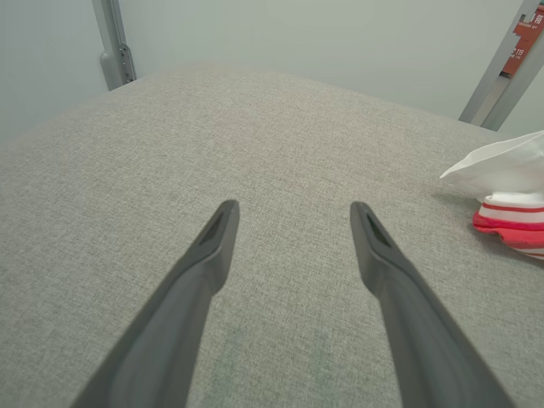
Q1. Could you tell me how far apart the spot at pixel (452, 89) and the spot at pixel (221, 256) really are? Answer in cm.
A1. 74.0 cm

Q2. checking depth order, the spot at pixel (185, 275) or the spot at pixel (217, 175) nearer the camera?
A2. the spot at pixel (185, 275)

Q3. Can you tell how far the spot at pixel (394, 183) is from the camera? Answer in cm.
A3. 24.2 cm

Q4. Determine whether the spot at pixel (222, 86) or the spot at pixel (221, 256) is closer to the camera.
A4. the spot at pixel (221, 256)

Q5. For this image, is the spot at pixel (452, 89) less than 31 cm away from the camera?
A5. no

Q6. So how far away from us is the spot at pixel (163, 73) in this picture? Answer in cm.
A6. 39.5 cm

